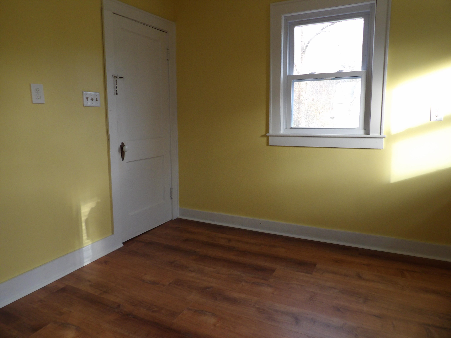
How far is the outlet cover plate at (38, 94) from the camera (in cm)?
206.7
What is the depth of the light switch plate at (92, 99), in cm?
245.4
